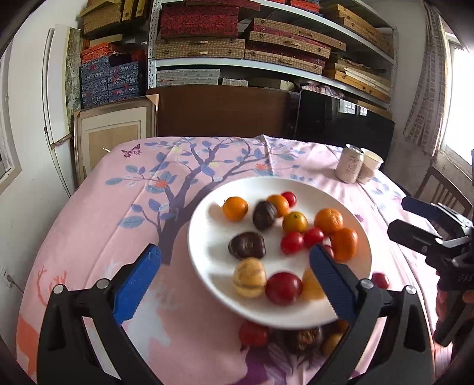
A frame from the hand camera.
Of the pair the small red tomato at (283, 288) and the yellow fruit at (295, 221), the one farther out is the yellow fruit.
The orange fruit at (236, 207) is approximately 3.4 cm in width.
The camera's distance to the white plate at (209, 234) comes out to 23.3 cm.
